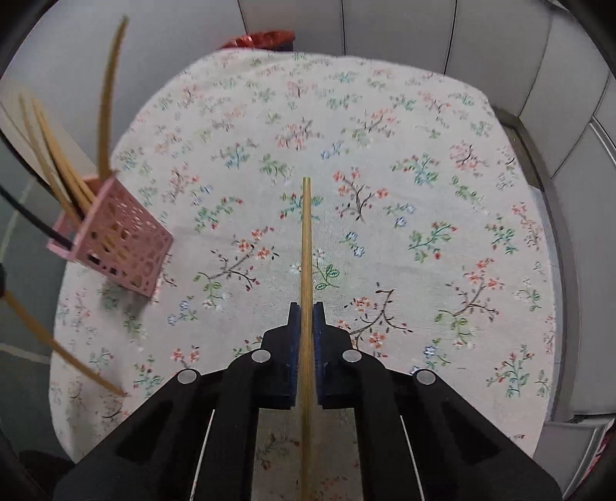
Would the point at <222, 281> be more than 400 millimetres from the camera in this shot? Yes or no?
no
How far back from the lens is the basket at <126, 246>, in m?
It's 0.152 metres away.
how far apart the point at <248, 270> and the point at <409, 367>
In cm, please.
Roughly 14.4 centimetres in a straight line.
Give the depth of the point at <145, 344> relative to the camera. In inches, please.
The depth is 6.6 inches.
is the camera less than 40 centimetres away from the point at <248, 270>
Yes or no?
yes
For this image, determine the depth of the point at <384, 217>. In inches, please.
Approximately 7.6 inches.
